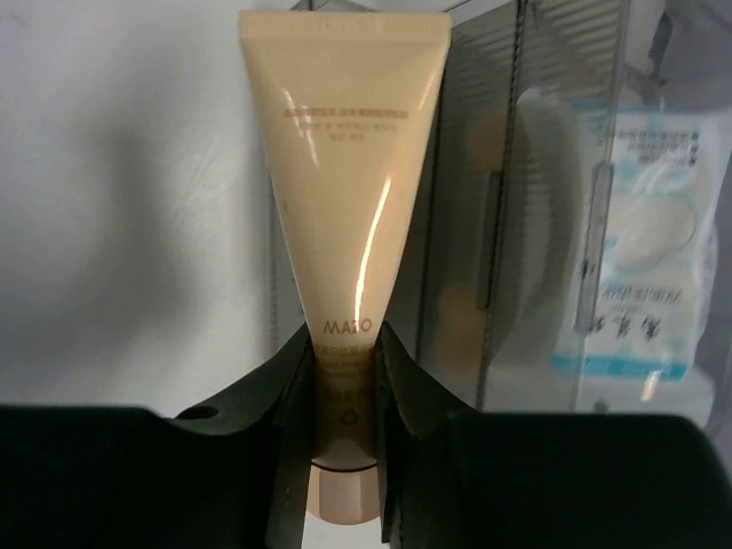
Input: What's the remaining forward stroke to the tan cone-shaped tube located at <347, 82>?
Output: 23 mm.
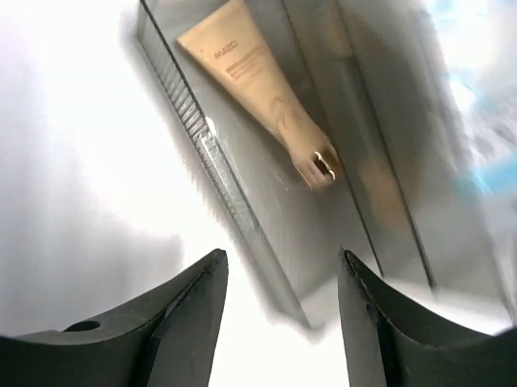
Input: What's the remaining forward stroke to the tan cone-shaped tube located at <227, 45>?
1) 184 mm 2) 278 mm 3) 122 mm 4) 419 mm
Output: 1) 184 mm
